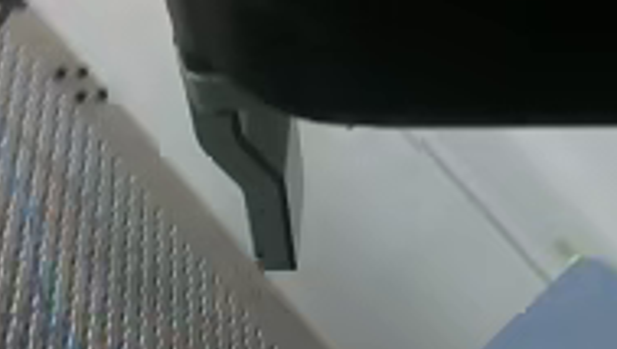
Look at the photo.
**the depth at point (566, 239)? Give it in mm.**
1293 millimeters.

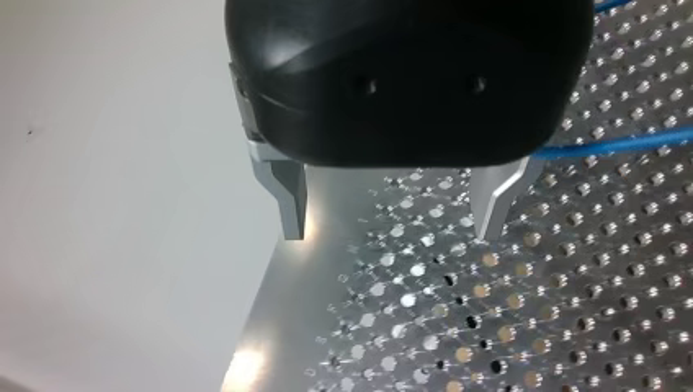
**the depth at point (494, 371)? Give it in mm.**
290 millimeters.

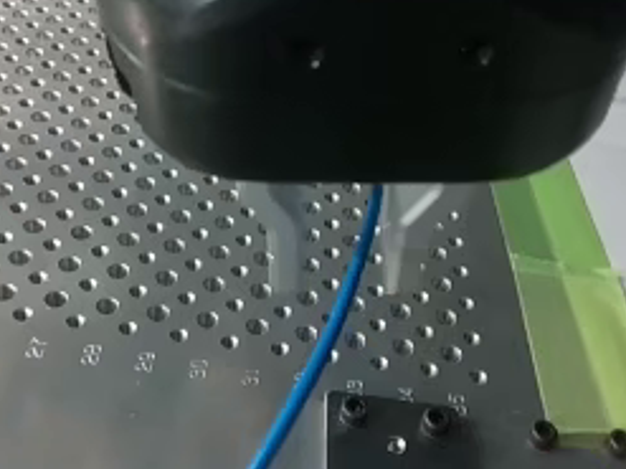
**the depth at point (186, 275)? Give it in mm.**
322 millimeters.

